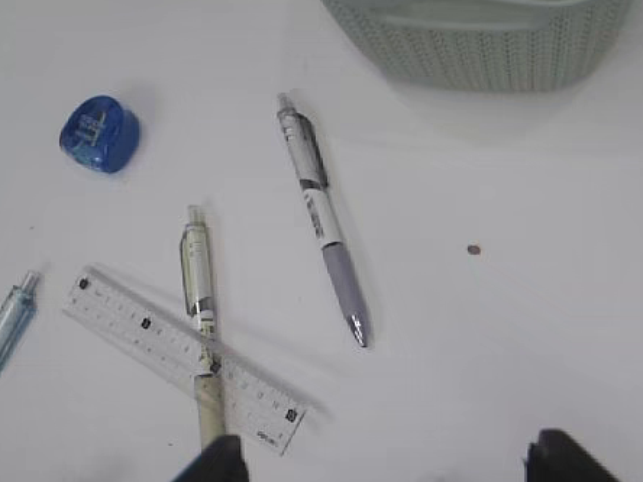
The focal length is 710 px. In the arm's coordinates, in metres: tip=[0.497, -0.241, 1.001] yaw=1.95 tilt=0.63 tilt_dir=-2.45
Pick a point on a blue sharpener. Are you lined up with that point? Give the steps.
Blue sharpener: at (99, 136)
Spot straight below the gripper: (474, 433)
Offset right in the picture ≈ -0.203 m
Offset up in the picture ≈ 0.164 m
Picture right, in the arm's axes = (cos(yaw), sin(yaw)) = (cos(1.95), sin(1.95)) = (-0.370, 0.929)
Picture up, in the arm's axes = (-sin(yaw), cos(yaw)) = (-0.929, -0.370)
Move = offset right × picture right + offset up × picture up = -0.203 × (-0.370, 0.929) + 0.164 × (-0.929, -0.370) = (-0.077, -0.249) m
New position = tip + move = (0.497, -0.241) + (-0.077, -0.249) = (0.420, -0.490) m
Distance to move = √((-0.077)² + (-0.249)²) = 0.261 m
Lined up (within 0.02 m)? 0.261 ≥ 0.02, so no
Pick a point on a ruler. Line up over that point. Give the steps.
Ruler: at (265, 411)
Spot straight below the gripper: (474, 433)
Offset right in the picture ≈ -0.099 m
Offset up in the picture ≈ 0.011 m
Picture right, in the arm's axes = (cos(yaw), sin(yaw)) = (cos(1.95), sin(1.95)) = (-0.370, 0.929)
Picture up, in the arm's axes = (-sin(yaw), cos(yaw)) = (-0.929, -0.370)
Move = offset right × picture right + offset up × picture up = -0.099 × (-0.370, 0.929) + 0.011 × (-0.929, -0.370) = (0.026, -0.096) m
New position = tip + move = (0.497, -0.241) + (0.026, -0.096) = (0.523, -0.337) m
Distance to move = √(0.026² + (-0.096)²) = 0.099 m
Lined up before moving (within 0.02 m)? 0.099 ≥ 0.02, so no
